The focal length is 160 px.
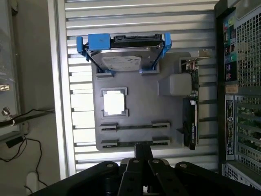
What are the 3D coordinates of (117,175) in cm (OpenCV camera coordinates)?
(-0.8, 4.6, 9.8)

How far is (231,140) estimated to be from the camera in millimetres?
342

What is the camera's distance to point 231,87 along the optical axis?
1.035 ft

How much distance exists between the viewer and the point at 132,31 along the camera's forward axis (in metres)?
0.36

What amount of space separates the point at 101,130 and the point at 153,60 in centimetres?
17.1

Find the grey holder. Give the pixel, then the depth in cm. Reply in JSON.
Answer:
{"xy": [140, 106], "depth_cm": 35.0}

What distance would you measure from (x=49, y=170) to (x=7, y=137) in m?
0.39

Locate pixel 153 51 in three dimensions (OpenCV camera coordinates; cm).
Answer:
(3.1, -6.4, 21.3)

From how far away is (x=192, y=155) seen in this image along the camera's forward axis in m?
0.36

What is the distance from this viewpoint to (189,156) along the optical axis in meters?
0.36

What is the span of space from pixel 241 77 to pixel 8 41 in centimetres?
133.2

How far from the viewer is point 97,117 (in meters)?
0.35

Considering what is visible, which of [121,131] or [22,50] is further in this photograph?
[22,50]

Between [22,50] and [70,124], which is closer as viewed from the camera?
[70,124]

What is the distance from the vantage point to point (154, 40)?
199 millimetres

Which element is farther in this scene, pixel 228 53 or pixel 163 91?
pixel 228 53

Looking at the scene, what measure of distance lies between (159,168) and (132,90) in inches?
10.24

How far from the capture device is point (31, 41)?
1.18 metres
